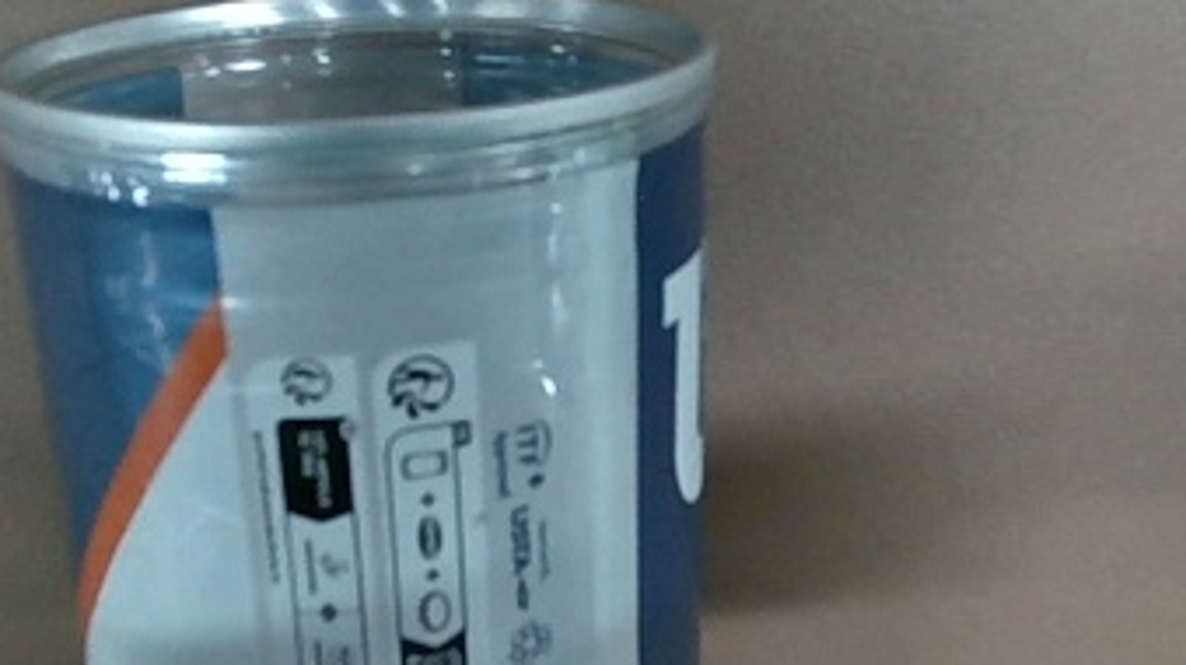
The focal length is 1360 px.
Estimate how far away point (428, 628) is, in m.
0.129
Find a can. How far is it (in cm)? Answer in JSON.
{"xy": [372, 572], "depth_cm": 12.6}
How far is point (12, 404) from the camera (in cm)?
19.6
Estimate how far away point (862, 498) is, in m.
0.205
